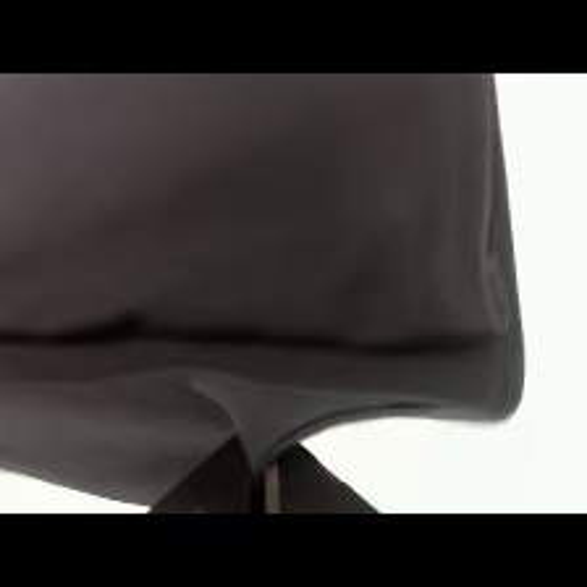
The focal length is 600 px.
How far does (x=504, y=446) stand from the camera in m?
0.257

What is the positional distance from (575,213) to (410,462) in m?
0.135

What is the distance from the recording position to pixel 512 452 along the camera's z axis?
25.6 cm

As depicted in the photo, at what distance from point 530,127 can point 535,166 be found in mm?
13

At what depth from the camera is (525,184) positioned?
214 mm

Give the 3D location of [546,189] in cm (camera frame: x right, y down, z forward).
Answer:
(10.2, -4.8, 21.1)

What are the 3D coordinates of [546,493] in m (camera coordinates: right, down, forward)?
(0.123, 0.071, 0.255)

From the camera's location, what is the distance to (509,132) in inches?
8.26

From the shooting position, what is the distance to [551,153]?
0.676 feet

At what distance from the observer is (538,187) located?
0.212 meters

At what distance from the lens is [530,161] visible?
0.690 ft

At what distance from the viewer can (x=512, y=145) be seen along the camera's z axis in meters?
0.211

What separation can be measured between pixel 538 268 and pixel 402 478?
0.123 metres

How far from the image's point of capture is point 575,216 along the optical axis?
209 mm

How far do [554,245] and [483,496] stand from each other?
120 millimetres

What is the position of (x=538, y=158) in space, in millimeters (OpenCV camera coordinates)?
(98, -58, 209)
